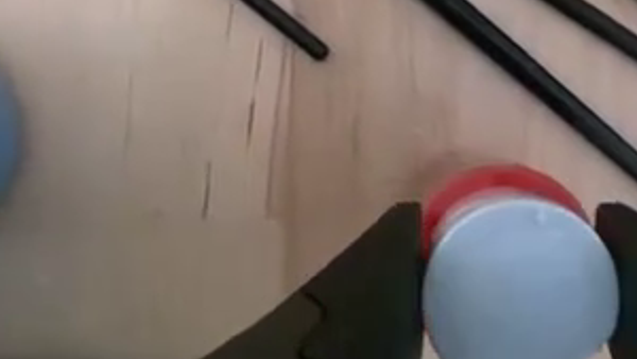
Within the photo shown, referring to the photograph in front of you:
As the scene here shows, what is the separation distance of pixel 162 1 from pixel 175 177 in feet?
0.155

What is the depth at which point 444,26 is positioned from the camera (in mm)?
183

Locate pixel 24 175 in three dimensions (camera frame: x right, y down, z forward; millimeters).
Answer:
(-76, -2, 199)

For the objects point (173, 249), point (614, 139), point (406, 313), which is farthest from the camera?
point (173, 249)

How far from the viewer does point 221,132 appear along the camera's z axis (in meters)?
0.192

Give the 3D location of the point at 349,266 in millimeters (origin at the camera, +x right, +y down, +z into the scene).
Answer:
(4, 10, 84)

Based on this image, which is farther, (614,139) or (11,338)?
(11,338)

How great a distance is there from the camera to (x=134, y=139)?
195mm

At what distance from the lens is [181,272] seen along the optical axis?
196 mm

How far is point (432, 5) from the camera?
0.589 feet

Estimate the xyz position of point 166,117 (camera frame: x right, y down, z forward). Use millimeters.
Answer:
(-39, -17, 193)

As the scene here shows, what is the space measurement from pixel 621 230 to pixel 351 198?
0.106 metres

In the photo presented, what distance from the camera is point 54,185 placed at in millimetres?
198

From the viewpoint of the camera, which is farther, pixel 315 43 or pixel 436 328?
pixel 315 43

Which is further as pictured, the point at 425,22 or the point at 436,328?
the point at 425,22

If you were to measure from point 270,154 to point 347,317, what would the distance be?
0.122m

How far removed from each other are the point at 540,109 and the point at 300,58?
0.067 meters

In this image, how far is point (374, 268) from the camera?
0.270 feet

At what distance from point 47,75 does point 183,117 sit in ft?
0.122

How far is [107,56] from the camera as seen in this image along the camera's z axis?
194mm

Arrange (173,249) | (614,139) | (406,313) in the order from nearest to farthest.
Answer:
(406,313) → (614,139) → (173,249)

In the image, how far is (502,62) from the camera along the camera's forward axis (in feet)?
0.585
